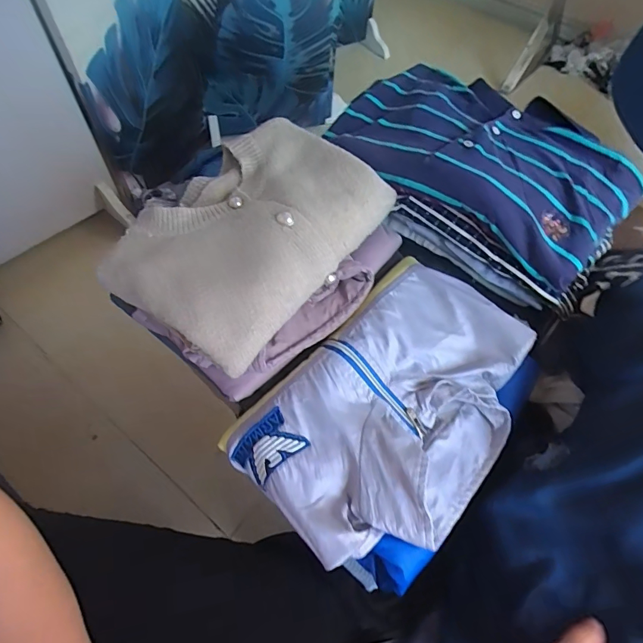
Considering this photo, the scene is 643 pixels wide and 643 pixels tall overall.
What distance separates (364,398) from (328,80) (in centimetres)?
128.4

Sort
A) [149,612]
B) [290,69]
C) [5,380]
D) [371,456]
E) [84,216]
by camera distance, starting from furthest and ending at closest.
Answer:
1. [290,69]
2. [84,216]
3. [5,380]
4. [149,612]
5. [371,456]

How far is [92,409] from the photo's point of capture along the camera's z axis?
0.950 meters

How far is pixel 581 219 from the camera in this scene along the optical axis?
44.3 cm

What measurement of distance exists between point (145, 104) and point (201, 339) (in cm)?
95.8

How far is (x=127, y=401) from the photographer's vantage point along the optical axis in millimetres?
960

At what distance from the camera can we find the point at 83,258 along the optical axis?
1048 mm

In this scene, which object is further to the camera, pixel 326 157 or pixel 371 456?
pixel 326 157

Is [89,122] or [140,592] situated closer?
[140,592]

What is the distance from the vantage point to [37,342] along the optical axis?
3.336 ft

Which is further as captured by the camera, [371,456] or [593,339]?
[593,339]

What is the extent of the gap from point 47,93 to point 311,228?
89.6 cm

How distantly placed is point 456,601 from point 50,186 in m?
1.241

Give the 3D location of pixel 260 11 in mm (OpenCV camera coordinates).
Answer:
(-169, -860, 1163)

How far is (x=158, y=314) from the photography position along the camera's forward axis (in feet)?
1.201

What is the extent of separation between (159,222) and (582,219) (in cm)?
43.8

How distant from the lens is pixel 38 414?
0.943 m

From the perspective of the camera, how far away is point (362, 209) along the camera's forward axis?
1.424 feet

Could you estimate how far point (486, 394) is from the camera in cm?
43.2

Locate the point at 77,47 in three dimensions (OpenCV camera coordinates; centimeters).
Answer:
(-54.0, -60.5, 92.9)

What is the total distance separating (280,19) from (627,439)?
133.0 cm

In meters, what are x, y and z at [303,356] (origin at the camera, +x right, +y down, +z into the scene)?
(-0.018, 0.037, 0.436)

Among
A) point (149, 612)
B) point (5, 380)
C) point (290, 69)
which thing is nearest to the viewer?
point (149, 612)
